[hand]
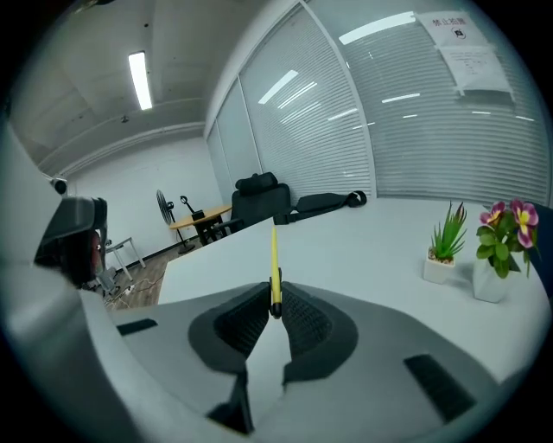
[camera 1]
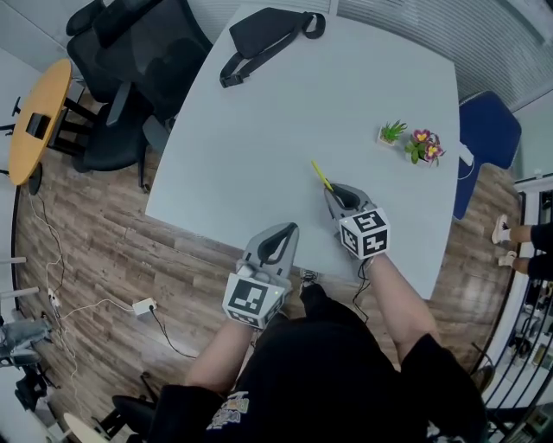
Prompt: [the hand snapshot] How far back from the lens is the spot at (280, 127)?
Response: 96.0 cm.

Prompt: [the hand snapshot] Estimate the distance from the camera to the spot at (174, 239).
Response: 269.1 cm.

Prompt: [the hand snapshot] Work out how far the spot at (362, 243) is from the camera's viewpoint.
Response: 30.2 cm.

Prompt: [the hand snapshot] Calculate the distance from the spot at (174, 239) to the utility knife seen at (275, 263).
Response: 360.9 cm.

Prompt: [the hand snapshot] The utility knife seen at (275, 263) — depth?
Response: 12.9 cm.

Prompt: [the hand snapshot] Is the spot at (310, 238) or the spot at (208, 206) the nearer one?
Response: The spot at (310, 238).

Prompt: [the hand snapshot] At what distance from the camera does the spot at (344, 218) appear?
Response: 48.0 cm.

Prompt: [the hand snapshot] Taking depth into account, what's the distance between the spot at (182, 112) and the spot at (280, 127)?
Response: 315.7 cm.

